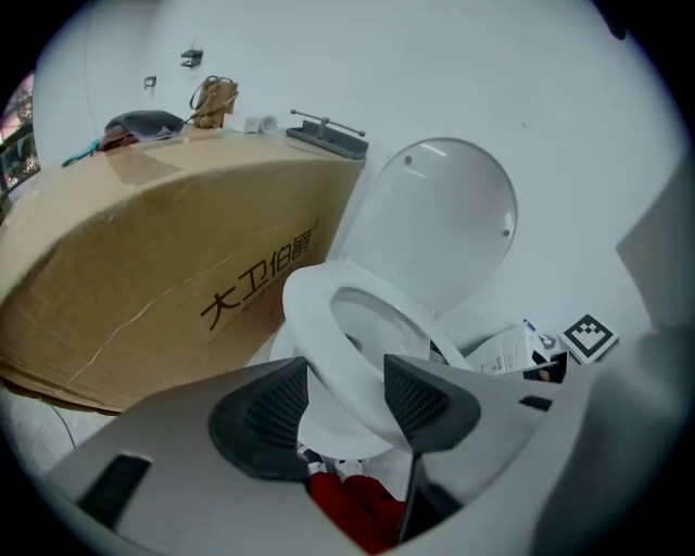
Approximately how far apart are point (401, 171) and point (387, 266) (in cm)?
23.6

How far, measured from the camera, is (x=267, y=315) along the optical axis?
46.7 centimetres

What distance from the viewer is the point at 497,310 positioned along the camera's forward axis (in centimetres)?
60.8

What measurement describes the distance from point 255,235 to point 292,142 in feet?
1.12

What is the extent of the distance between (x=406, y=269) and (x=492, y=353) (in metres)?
0.69

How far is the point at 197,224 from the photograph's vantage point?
0.14m

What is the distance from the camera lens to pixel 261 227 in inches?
9.94

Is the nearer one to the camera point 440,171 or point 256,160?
point 256,160

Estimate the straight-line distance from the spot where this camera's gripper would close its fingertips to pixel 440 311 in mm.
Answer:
427

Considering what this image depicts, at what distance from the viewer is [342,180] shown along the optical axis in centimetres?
43.4

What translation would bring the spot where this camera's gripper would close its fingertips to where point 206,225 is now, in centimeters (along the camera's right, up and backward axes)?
(-16.9, 11.4, -4.2)

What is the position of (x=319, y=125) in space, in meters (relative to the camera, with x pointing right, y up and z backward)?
(-0.095, 0.536, -0.453)

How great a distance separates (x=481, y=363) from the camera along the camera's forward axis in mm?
602

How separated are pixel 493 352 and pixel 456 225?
2.370 feet

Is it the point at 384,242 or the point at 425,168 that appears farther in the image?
the point at 384,242

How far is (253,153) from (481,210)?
17.37 inches

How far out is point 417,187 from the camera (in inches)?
12.21

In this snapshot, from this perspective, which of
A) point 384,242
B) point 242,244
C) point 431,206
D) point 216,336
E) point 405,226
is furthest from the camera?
point 384,242

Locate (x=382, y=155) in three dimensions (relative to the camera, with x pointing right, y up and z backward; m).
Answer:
(0.122, 0.413, -0.477)

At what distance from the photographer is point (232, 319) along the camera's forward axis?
0.31 meters

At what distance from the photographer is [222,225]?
0.569ft

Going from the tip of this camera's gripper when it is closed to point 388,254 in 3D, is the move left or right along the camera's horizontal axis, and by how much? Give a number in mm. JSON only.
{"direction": "right", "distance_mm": 99}

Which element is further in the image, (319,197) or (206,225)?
(319,197)

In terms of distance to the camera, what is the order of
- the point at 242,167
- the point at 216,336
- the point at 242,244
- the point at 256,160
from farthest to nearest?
the point at 216,336, the point at 242,244, the point at 256,160, the point at 242,167

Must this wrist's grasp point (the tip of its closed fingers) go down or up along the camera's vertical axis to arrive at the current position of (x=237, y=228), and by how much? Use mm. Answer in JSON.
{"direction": "up", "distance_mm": 123}

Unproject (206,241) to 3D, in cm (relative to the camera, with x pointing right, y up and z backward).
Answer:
(-17.3, 4.4, -16.5)

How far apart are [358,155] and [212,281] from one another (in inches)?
21.03
